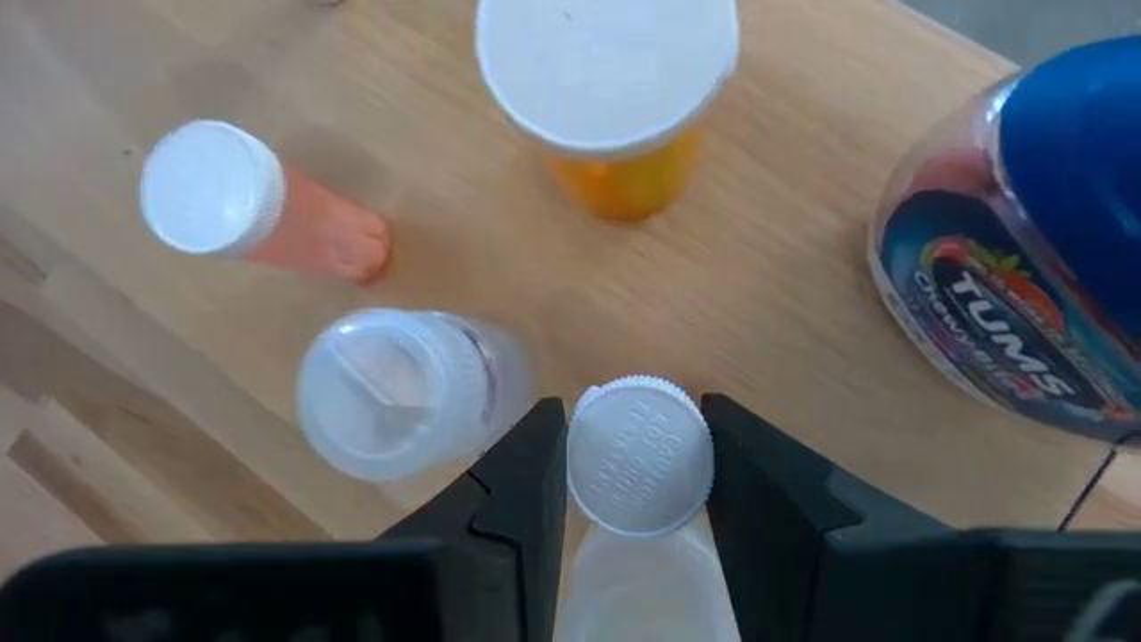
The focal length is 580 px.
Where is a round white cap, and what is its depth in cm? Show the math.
Location: (608, 70)
Endpoints: (484, 77), (726, 77)
Span in pixels = 726 - 484 = 242 px
Real span ≈ 4.2 cm
Depth = focal length × real span / span in pixels = 580 × 4.2 / 242 = 10.1 cm
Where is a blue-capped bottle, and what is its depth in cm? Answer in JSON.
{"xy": [1004, 248], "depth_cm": 9.3}
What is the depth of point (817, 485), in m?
0.070
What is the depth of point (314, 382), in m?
0.106
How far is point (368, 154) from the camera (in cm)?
17.1
